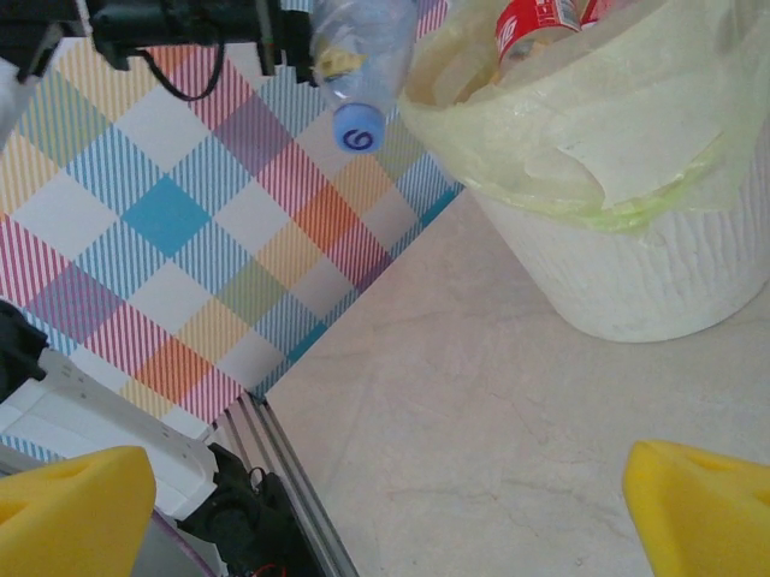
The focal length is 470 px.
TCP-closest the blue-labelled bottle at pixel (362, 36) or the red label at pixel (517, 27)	The blue-labelled bottle
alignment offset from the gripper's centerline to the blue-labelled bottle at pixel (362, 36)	Left: 14 mm; up: 86 mm
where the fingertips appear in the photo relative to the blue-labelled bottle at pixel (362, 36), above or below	Below
